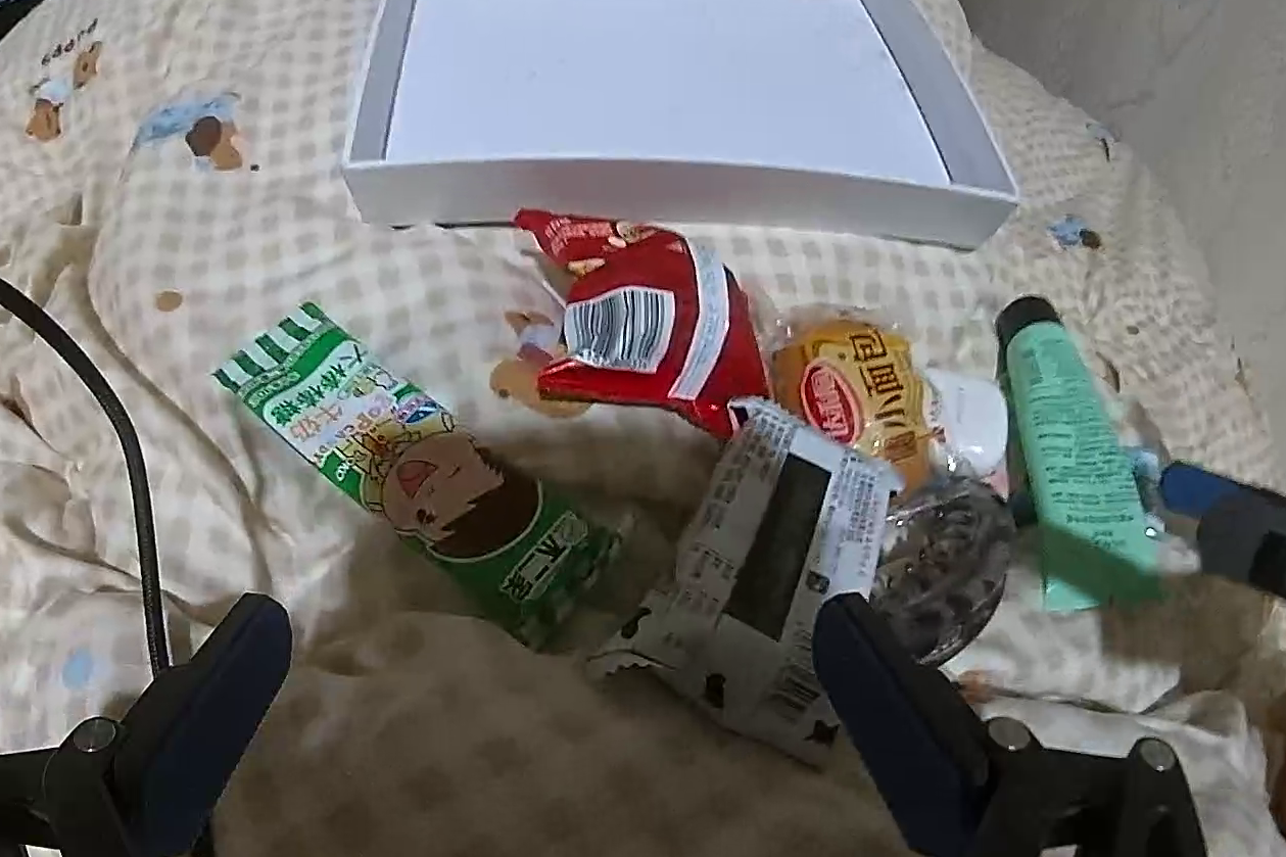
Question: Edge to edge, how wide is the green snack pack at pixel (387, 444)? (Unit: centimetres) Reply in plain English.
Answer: The width across the green snack pack at pixel (387, 444) works out to 3.2 centimetres.

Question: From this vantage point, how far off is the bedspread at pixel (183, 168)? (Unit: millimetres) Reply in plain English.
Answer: The depth of the bedspread at pixel (183, 168) is 190 millimetres.

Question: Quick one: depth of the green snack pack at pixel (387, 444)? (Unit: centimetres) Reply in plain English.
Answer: Looking through the camera, the green snack pack at pixel (387, 444) is about 15.9 centimetres away.

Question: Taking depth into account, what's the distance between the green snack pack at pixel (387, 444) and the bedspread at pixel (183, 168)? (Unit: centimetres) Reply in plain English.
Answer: Measured in 3D, the distance from the green snack pack at pixel (387, 444) to the bedspread at pixel (183, 168) is 14.0 centimetres.

